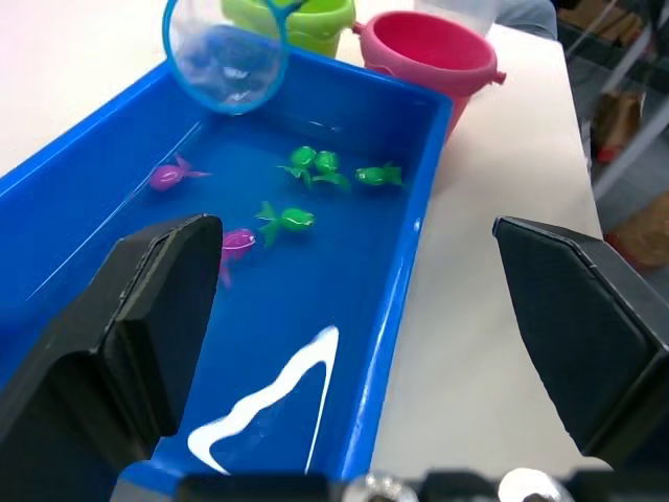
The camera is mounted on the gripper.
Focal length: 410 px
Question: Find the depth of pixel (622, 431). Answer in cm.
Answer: 6.2 centimeters, roughly.

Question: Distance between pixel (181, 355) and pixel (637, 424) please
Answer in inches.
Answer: 2.8 inches

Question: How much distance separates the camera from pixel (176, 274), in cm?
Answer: I'd estimate 6.7 centimeters.

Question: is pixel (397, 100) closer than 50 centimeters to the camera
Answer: Yep

